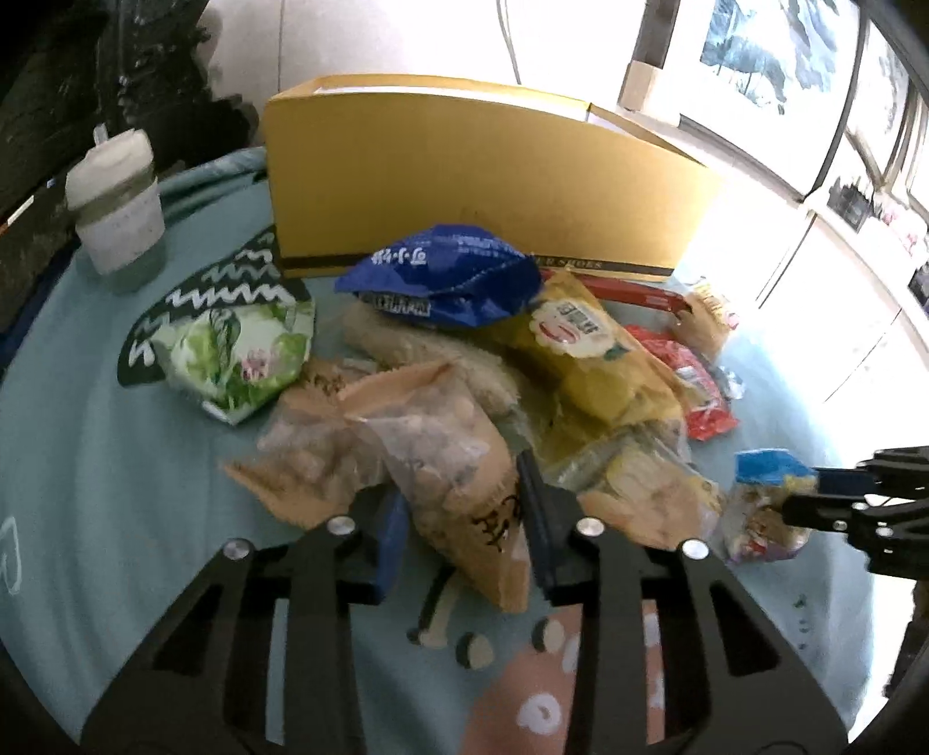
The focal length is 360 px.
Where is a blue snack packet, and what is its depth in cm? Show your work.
Location: (450, 276)
Edge pixels: (349, 271), (541, 279)
Span in the image = √((541 - 349)² + (279 - 271)²) = 192 px
Physical span ≈ 8.2 cm
Depth = focal length · physical span / span in the image = 360 · 8.2 / 192 = 15.4 cm
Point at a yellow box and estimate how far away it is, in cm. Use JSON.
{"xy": [372, 161], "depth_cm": 16.4}
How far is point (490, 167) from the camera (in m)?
0.181
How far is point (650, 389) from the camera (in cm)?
13.7
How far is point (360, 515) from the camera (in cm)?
8.3
